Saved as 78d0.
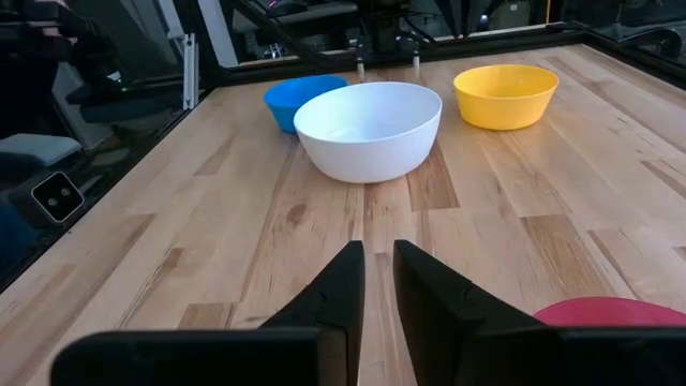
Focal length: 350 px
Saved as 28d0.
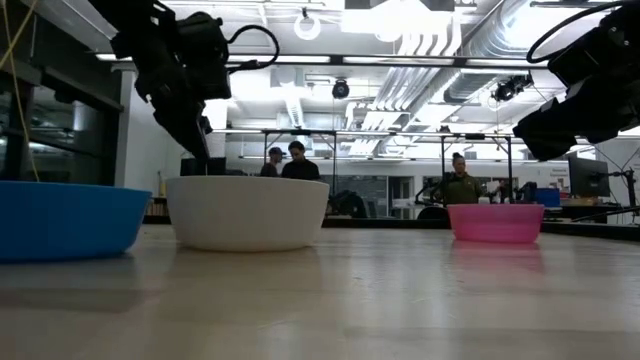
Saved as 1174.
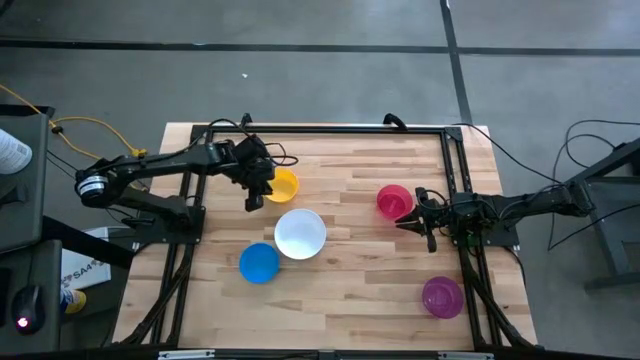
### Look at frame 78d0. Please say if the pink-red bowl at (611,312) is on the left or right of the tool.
right

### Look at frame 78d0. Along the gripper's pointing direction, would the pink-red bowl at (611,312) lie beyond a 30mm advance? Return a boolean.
true

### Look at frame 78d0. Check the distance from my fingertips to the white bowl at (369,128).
roughly 340mm

